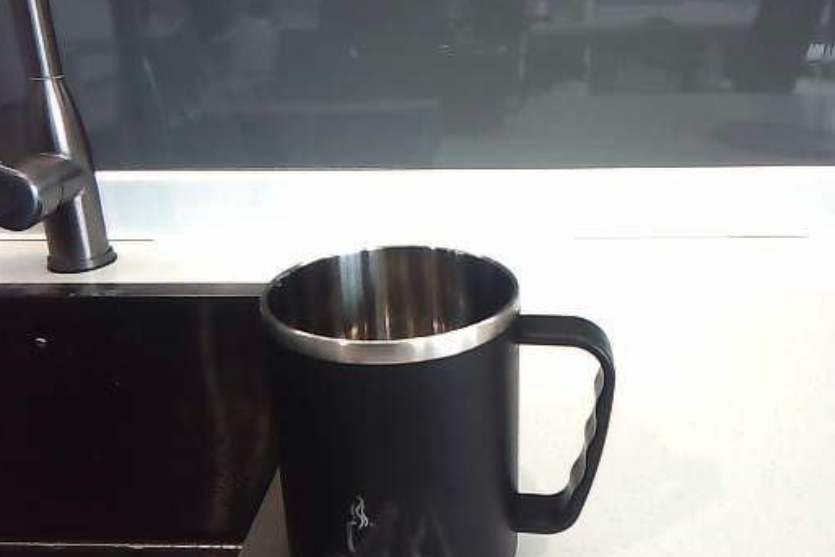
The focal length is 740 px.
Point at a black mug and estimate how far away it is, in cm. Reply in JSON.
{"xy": [389, 318], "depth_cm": 27.5}
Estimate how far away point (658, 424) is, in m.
0.363
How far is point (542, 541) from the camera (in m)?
0.287
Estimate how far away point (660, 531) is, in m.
0.293
